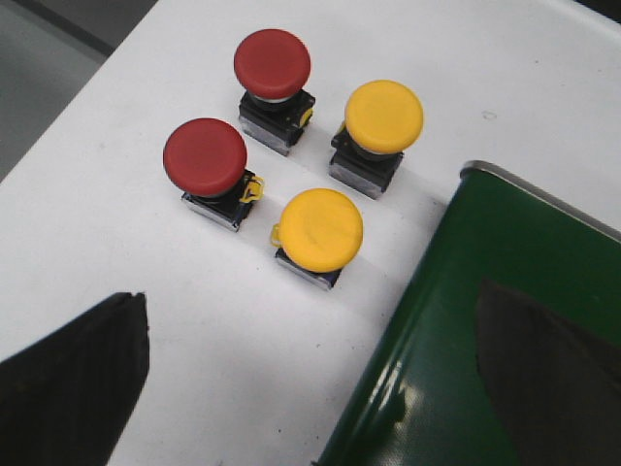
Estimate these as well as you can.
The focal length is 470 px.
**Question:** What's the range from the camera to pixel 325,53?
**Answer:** about 32.3cm

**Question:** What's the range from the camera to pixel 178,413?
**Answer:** about 25.6cm

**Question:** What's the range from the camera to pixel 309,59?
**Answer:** about 23.8cm

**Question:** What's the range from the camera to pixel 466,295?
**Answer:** about 21.1cm

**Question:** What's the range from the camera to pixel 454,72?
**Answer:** about 32.3cm

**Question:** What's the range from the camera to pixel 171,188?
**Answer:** about 29.2cm

